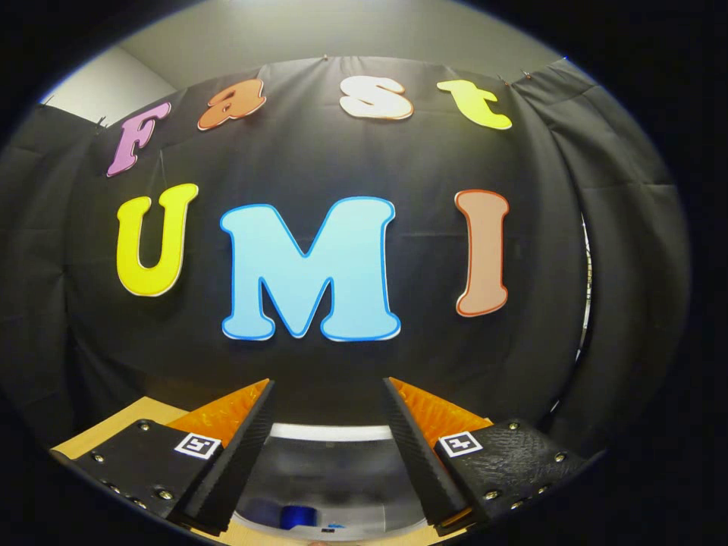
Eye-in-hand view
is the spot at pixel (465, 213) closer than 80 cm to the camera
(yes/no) Yes
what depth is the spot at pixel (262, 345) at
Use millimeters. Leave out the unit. 427
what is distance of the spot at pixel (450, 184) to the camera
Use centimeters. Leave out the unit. 45.2
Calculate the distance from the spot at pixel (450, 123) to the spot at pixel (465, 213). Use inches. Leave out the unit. 11.1
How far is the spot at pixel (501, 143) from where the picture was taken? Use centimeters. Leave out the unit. 47.2
